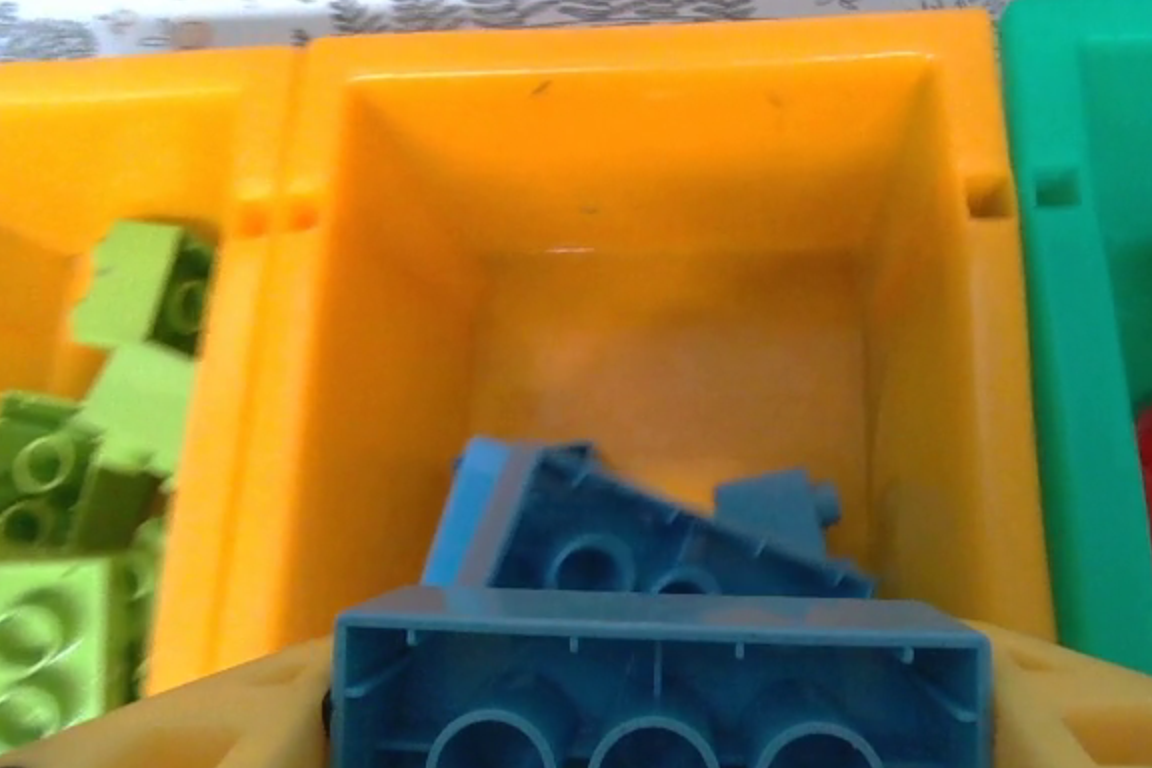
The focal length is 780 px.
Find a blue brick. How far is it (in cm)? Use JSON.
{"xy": [539, 723], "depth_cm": 7.1}
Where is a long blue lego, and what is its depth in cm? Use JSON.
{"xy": [539, 515], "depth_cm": 12.1}
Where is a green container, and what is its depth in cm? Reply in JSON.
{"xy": [1139, 93], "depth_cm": 13.4}
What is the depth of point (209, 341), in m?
0.13
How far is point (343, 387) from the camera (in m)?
0.14
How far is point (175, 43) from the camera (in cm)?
24.0
